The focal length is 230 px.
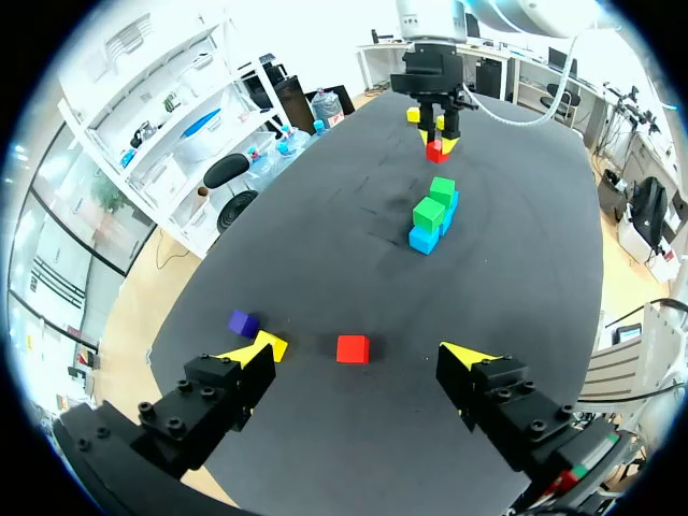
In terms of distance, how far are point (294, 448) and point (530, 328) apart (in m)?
0.335

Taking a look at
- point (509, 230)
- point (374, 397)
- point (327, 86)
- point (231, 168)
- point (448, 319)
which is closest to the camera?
point (374, 397)

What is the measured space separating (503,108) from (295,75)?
168.9 centimetres

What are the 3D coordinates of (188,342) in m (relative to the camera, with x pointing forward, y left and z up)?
(0.317, 0.308, -0.148)

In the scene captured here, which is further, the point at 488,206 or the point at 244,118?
the point at 244,118

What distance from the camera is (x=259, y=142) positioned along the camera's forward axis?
56.31 inches

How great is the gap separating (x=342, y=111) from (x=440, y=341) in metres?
2.236

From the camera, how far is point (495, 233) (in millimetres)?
286

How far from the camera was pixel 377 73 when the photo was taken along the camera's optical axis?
2.320 metres

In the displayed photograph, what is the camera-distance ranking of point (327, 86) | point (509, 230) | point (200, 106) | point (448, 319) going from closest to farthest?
point (448, 319) < point (509, 230) < point (200, 106) < point (327, 86)

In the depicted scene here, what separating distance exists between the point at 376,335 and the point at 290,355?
0.116 metres

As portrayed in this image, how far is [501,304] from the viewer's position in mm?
238

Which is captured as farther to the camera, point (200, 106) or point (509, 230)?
point (200, 106)

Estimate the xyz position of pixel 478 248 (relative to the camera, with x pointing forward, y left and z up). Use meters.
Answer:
(0.281, -0.173, 0.019)

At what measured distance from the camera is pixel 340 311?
0.287 m

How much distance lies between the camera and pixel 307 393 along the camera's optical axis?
243 mm

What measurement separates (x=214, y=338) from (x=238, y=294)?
8.9 centimetres

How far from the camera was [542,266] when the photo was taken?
0.242 m

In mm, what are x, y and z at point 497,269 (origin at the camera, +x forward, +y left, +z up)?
(261, -191, -9)

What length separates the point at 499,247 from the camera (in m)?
0.274

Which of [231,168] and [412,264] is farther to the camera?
[231,168]

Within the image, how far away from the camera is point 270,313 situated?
30.9cm

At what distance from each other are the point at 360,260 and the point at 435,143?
0.807 feet
